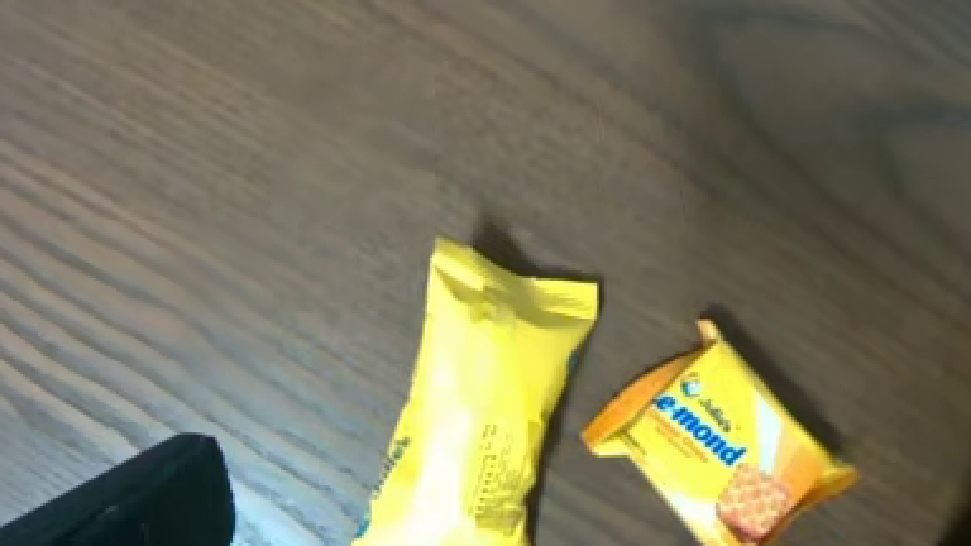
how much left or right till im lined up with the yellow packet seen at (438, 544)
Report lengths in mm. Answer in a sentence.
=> To line the gripper up with the yellow packet seen at (438, 544), it needs to move 53 millimetres to the left.
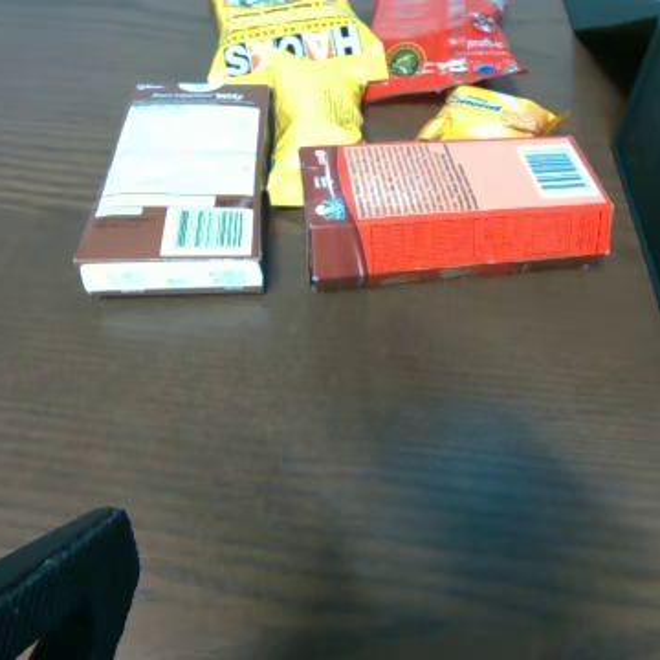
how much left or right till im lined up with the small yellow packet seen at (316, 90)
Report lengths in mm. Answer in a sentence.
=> To line the gripper up with the small yellow packet seen at (316, 90), it needs to move 49 millimetres to the left.
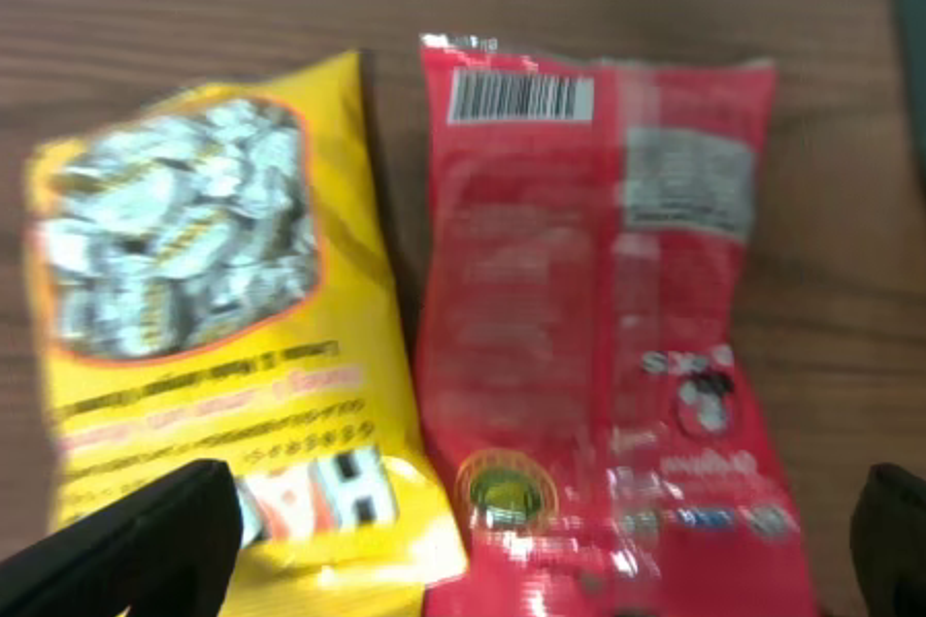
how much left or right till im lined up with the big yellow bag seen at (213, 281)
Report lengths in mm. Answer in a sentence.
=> To line the gripper up with the big yellow bag seen at (213, 281), it needs to move 91 millimetres to the left.
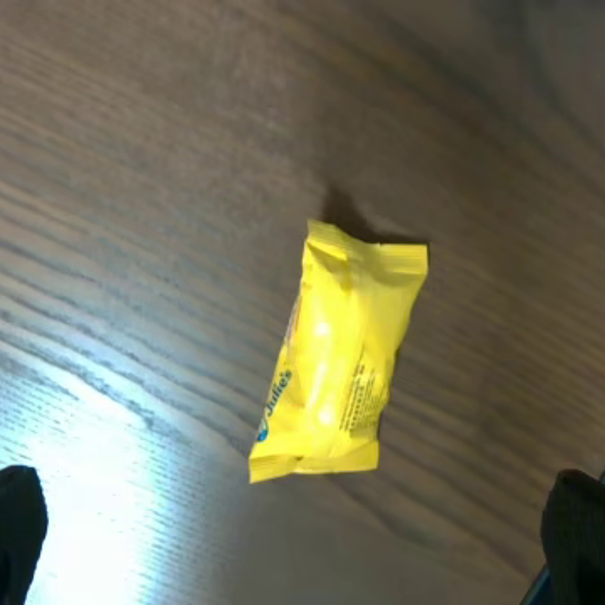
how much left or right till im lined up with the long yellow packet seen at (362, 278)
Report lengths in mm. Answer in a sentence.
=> To line the gripper up with the long yellow packet seen at (362, 278), it needs to move 31 millimetres to the right.
